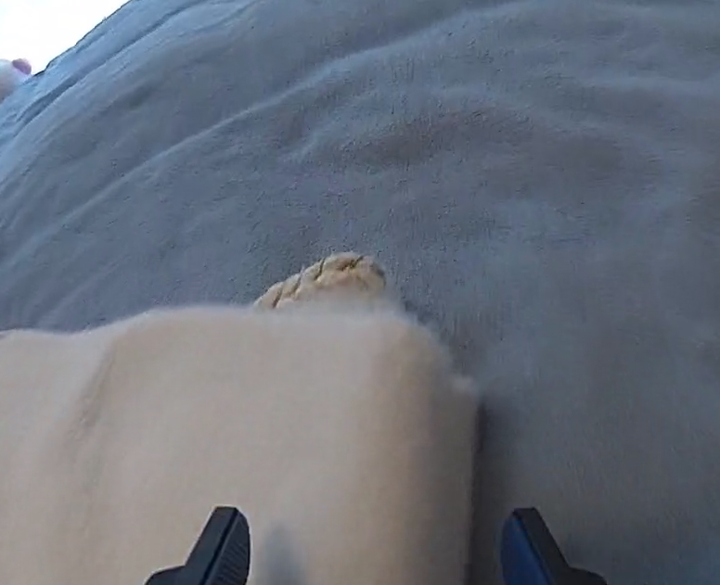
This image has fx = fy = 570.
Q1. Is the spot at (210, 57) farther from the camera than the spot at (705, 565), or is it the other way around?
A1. The spot at (210, 57)

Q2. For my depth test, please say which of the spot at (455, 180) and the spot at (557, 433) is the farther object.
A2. The spot at (455, 180)

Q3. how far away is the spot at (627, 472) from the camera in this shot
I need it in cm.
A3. 15.1 centimetres

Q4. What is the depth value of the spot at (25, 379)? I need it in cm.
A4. 21.8 centimetres

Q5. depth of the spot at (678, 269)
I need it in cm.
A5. 18.1 centimetres

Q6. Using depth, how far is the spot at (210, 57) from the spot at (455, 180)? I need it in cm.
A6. 32.1 centimetres

